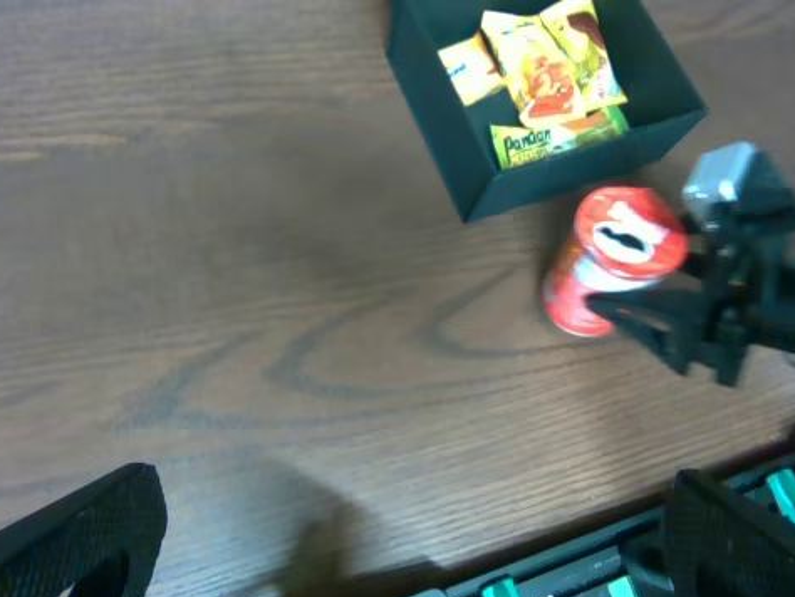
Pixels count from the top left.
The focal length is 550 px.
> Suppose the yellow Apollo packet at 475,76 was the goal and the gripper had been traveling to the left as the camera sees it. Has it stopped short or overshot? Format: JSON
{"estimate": "overshot"}
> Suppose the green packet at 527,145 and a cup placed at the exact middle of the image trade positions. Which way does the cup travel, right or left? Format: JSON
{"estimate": "right"}
